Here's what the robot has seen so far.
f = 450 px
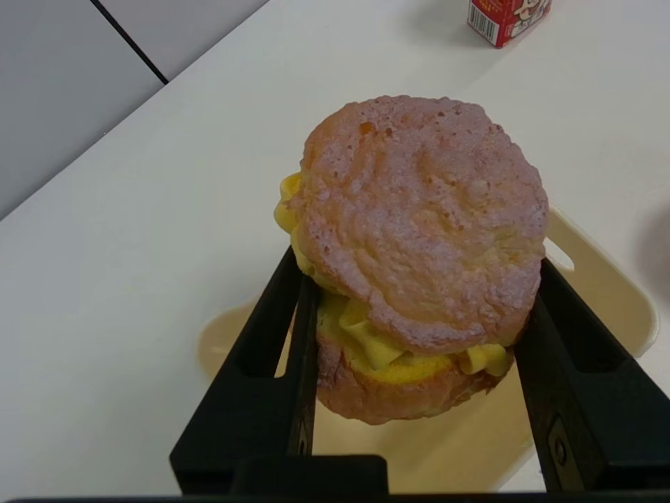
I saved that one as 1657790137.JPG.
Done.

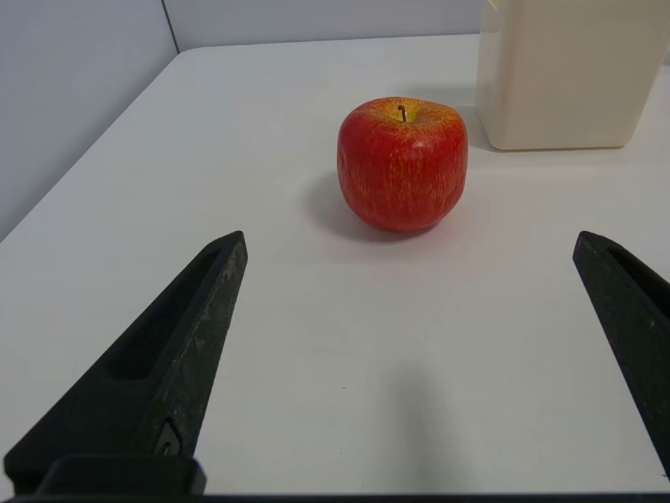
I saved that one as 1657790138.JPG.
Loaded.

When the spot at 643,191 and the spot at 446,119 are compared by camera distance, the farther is the spot at 643,191.
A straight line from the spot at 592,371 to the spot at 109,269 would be 260 millimeters long.
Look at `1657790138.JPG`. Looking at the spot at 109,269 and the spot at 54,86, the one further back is the spot at 54,86.
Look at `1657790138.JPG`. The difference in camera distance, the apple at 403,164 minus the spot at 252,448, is 47 millimeters.
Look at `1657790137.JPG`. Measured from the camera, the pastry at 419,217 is 96 millimeters away.
